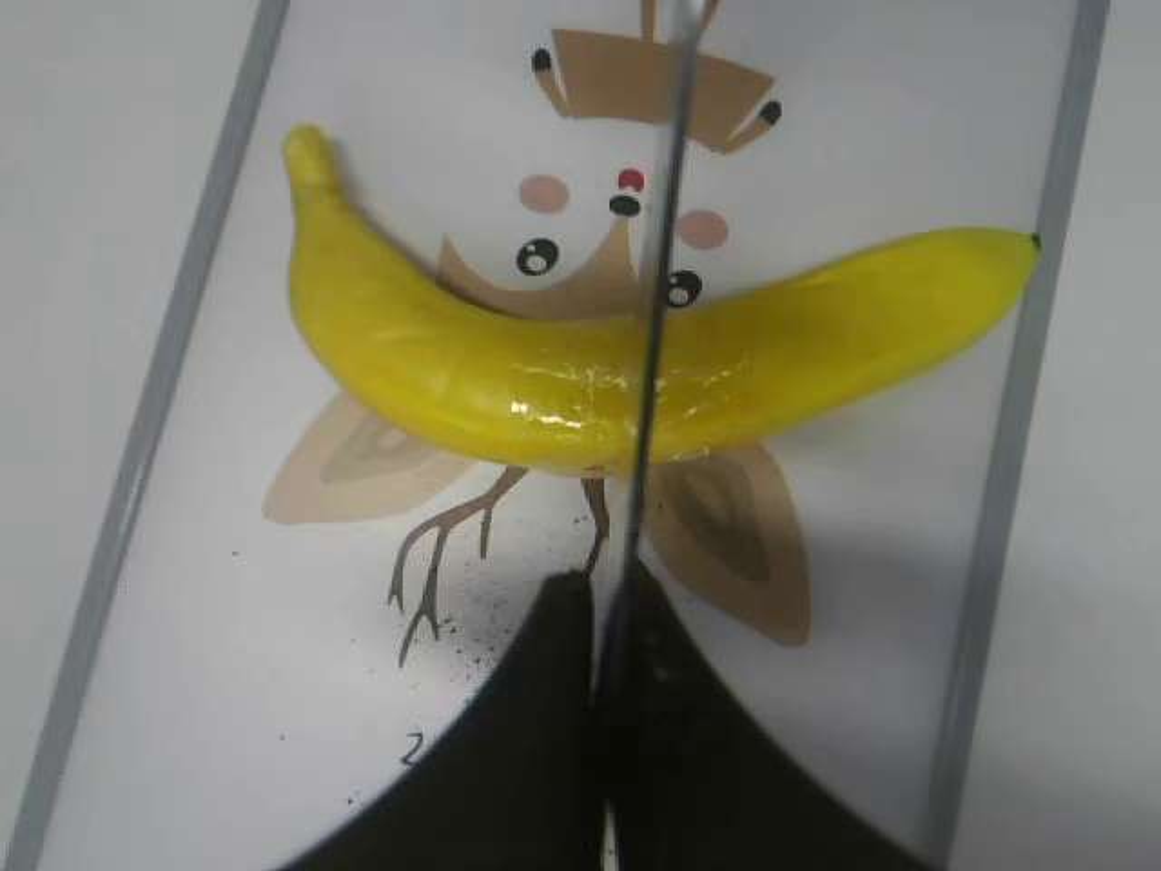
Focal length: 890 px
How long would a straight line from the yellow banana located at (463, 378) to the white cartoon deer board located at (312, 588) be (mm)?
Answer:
73
